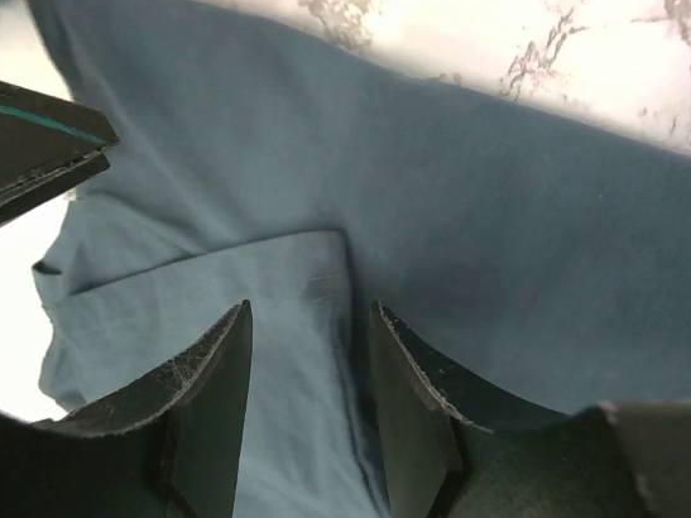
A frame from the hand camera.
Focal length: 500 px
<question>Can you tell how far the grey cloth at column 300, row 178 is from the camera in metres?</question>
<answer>About 0.181 meters.</answer>
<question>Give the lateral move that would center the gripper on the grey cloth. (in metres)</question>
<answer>Close to 0.004 meters left.</answer>
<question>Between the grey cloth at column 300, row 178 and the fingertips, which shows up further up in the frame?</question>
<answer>In the frame, the grey cloth at column 300, row 178 appears further up.</answer>
